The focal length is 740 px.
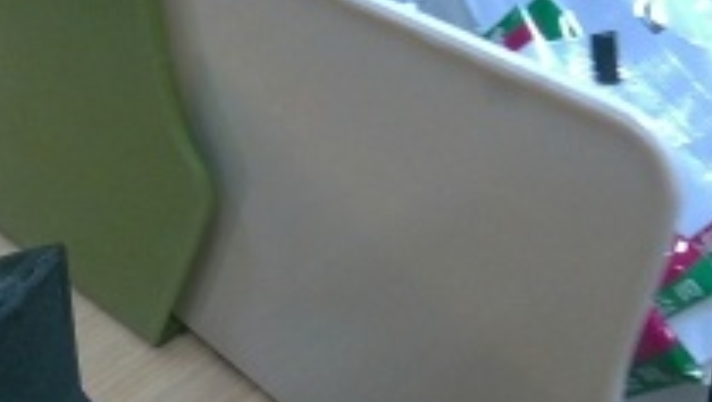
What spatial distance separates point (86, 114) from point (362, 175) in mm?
71

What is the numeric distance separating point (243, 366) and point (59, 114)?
0.073 meters

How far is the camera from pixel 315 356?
0.507ft

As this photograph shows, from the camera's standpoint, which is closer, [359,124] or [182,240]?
[359,124]

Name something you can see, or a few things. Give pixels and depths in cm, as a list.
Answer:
- green box (28, 59): 15.8 cm

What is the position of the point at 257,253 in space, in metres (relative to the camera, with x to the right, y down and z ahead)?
(-0.020, 0.011, 0.150)

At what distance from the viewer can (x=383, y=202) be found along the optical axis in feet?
0.355

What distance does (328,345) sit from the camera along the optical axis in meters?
0.149

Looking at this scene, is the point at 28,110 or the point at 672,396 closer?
the point at 672,396

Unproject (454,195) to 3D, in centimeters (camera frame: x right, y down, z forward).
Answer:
(1.3, 0.0, 9.8)

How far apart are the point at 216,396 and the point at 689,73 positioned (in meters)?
0.131

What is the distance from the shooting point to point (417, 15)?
9.1 centimetres

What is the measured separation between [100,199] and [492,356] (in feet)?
0.331

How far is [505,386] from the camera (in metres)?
0.114

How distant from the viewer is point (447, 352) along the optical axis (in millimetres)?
116

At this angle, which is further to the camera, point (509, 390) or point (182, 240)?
point (182, 240)

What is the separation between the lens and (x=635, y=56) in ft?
0.505

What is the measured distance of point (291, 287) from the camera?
14.8 cm
